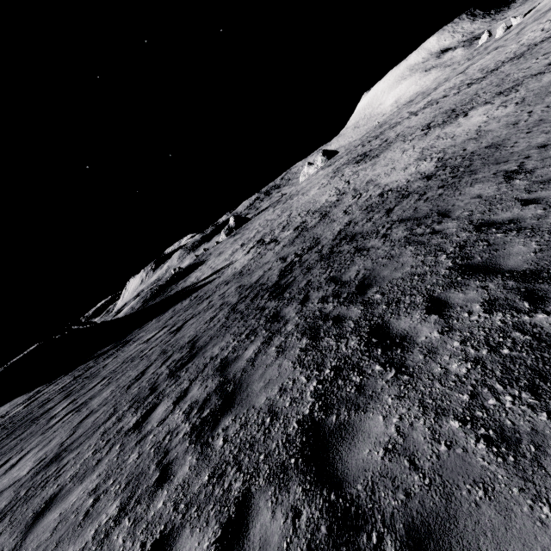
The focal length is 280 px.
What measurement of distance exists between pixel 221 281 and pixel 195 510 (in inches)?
833

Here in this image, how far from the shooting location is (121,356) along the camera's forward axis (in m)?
15.8

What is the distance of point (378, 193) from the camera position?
727 inches

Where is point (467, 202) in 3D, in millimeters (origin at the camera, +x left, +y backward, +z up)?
(-5834, -8391, 2216)

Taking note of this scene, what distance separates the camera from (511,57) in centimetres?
3412

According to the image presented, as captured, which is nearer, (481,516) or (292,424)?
(481,516)

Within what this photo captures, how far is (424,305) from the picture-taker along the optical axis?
15.8 feet

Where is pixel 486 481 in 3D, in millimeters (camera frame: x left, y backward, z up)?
(-1669, -2176, -1628)

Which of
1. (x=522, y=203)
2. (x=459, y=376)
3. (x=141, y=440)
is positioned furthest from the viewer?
(x=522, y=203)

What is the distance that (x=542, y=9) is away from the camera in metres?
54.6

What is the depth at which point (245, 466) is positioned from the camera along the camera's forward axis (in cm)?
362

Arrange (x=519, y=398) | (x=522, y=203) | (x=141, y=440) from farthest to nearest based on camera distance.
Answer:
(x=522, y=203)
(x=141, y=440)
(x=519, y=398)

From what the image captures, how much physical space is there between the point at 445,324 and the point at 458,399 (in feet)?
4.68

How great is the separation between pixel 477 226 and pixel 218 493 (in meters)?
7.46

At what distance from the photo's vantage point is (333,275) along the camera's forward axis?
8.95m

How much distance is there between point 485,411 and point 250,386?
382cm

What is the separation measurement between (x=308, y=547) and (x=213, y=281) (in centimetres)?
2530

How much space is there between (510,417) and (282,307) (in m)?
6.53

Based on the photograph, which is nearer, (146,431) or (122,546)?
(122,546)

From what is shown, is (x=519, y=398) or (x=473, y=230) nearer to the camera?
(x=519, y=398)

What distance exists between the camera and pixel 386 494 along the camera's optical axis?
2.46m

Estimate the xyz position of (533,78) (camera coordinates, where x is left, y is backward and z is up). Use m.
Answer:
(-17.62, -18.83, 13.44)

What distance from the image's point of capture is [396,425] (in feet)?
9.91
